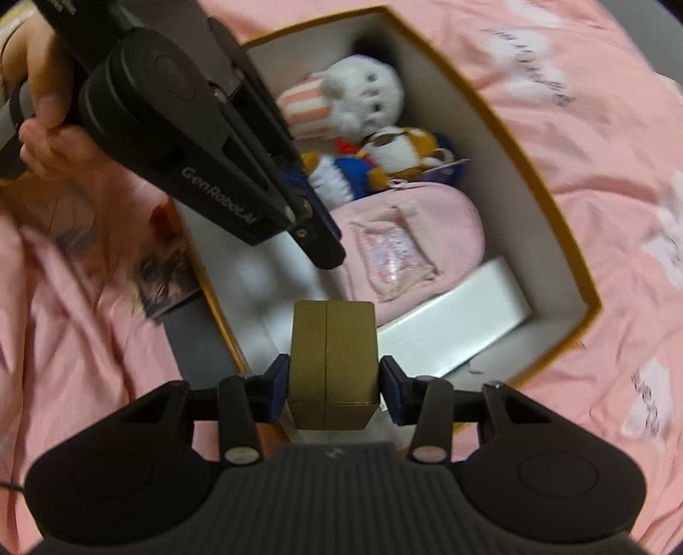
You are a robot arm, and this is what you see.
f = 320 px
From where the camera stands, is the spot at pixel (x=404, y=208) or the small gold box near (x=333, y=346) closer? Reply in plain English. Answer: The nearer to the camera, of the spot at pixel (x=404, y=208) and the small gold box near (x=333, y=346), is the small gold box near (x=333, y=346).
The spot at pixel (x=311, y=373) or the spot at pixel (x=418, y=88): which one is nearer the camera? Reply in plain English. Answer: The spot at pixel (x=311, y=373) and the spot at pixel (x=418, y=88) differ in depth, and the closer of them is the spot at pixel (x=311, y=373).
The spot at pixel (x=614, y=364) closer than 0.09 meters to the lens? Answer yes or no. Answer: no
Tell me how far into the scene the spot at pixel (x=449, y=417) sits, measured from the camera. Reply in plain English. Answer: The camera is separated from the spot at pixel (x=449, y=417) by 0.072 meters.
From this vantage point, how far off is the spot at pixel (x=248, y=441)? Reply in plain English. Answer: The image puts the spot at pixel (x=248, y=441) at a depth of 0.062 meters.
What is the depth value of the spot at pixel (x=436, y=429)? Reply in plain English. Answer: The estimated depth of the spot at pixel (x=436, y=429) from the camera is 0.068 meters.
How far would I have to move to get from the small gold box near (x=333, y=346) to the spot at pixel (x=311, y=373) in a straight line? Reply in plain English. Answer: distance from the small gold box near (x=333, y=346) to the spot at pixel (x=311, y=373) is roughly 0.014 meters
